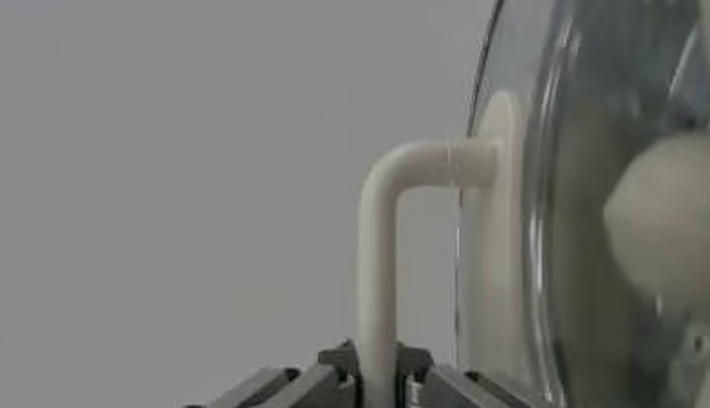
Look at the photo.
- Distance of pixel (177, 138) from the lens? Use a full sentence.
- In this image, the depth of pixel (177, 138) is roughly 47.8 cm.
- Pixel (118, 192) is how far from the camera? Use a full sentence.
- The distance between the lens and pixel (118, 192) is 47.0 cm.
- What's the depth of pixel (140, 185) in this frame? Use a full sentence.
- The range from the camera to pixel (140, 185) is 47.3 cm.
